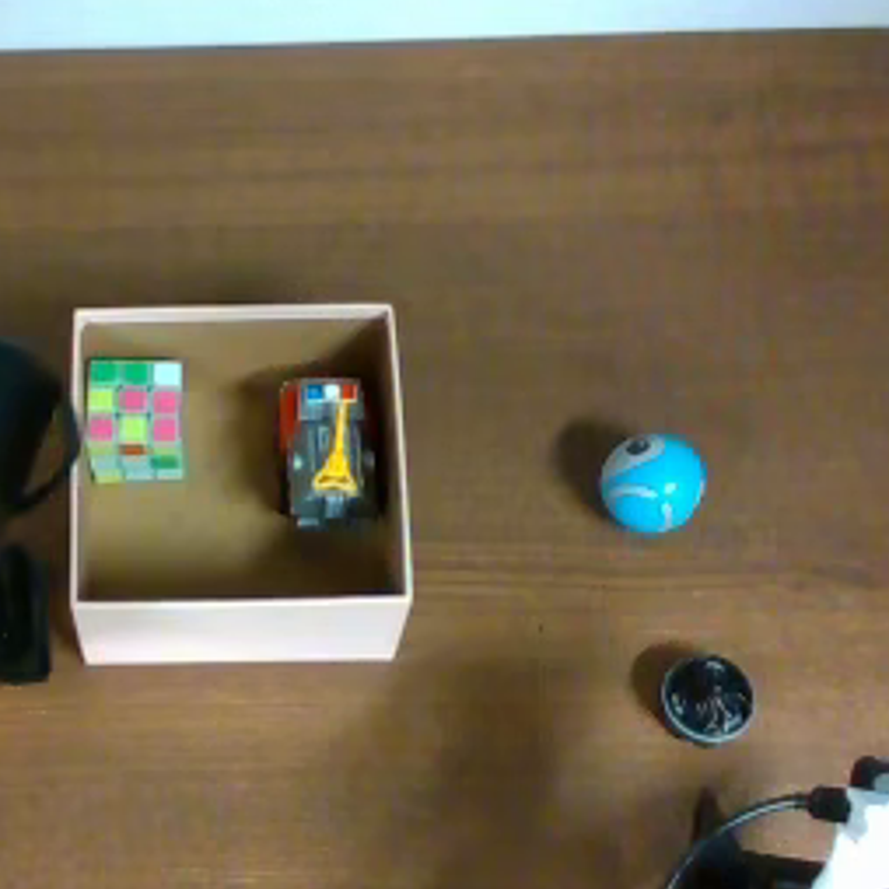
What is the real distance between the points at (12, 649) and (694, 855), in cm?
33.7
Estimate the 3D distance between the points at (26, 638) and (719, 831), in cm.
34.5
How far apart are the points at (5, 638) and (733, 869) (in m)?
0.361
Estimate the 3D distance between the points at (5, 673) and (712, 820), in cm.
35.1
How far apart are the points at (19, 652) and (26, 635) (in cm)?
0.9
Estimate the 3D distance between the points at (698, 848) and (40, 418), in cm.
36.5
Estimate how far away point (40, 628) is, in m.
0.801
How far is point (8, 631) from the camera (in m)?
0.777
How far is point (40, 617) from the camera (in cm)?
80.3
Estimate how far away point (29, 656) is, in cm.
77.5
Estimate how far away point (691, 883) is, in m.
0.756
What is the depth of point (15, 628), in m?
0.778
